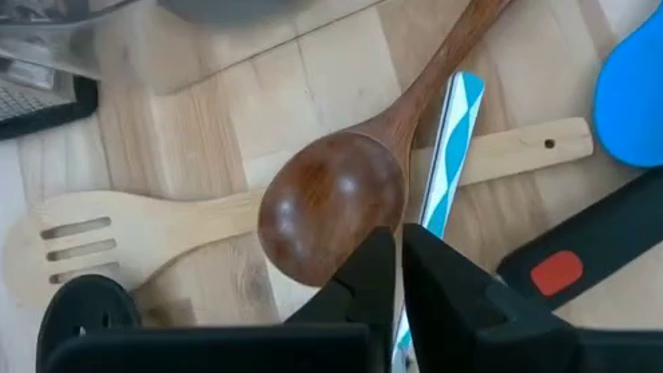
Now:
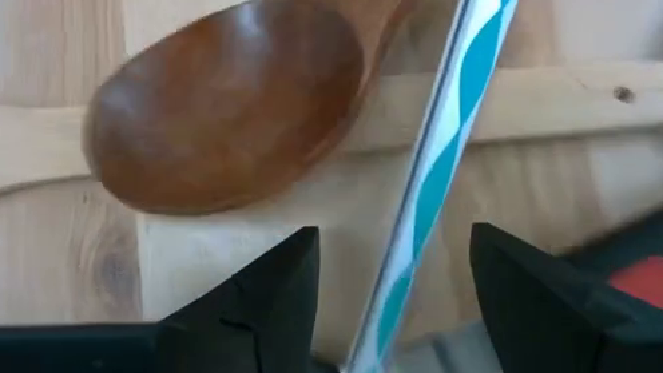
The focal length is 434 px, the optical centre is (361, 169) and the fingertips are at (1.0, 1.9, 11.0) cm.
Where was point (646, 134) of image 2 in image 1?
[572, 164]
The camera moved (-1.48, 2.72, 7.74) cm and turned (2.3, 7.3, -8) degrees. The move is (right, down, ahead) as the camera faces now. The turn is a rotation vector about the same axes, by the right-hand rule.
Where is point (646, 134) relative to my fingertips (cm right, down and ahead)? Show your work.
Same point in image 1: (572, 164)
Lens distortion: small
Corrected for the turn = (572, 164) rotated by (-2.3, -7.3, 8) degrees = (505, 205)
Disparity in x = 505 − 646 = -141 px
Pixels from centre = 505 − 361 = 144 px
Depth = (focal length × move right − pixels from centre × move ahead) / disparity = (434 × (-1.48) − 144 × 7.74) / (-141) = (-642.32 − 1114.56) / (-141) = -1756.88 / (-141) = 12.5 cm
Right of the camera = (x − centre x) × depth / focal length = (646 − 361) × 12.5 / 434 = 8.2 cm
Down from the camera = (y − centre y) × depth / focal length = (134 − 169) × 12.5 / 434 = -1.0 cm
Offset = (right, down, depth) − fingertips = (8.2, -1.0, 12.5) − (1.0, 1.9, 11.0) = (7.2, -2.9, 1.5) cm
Between the fingers? no
